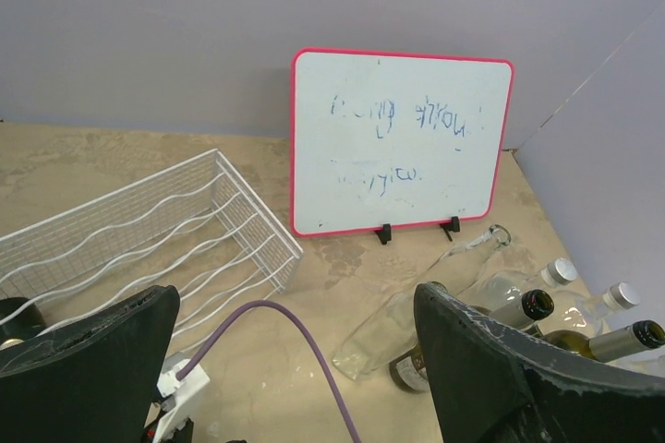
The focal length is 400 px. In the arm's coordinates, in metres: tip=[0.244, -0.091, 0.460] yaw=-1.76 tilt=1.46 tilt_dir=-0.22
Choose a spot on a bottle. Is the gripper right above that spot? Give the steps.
Bottle: pixel (525, 311)
Going straight down, the gripper lands: below the image
Error right in the image: about 0.271 m
Error up in the image: about 0.092 m
Image right, in the arm's axes = (cos(yaw), sin(yaw)) = (cos(-1.76), sin(-1.76)) = (-0.188, -0.982)
Image up, in the arm's axes = (-sin(yaw), cos(yaw)) = (0.982, -0.188)
Move = error right * image right + error up * image up = 0.271 * (-0.188, -0.982) + 0.092 * (0.982, -0.188) = (0.039, -0.283) m
Goal = tip + move = (0.244, -0.091) + (0.039, -0.283) = (0.283, -0.374) m
Length of the move = sqrt(0.039^2 + (-0.283)^2) = 0.286 m
Lined up (within 0.02 m)? 0.286 >= 0.02, so no
